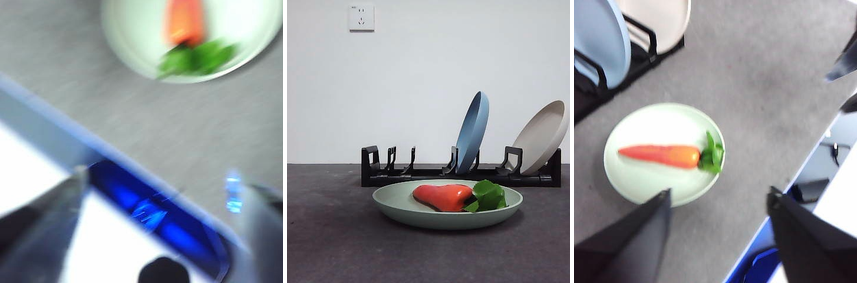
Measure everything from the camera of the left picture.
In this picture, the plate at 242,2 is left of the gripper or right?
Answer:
Pretty sure it's right.
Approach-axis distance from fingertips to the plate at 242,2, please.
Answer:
Approx. 0.259m.
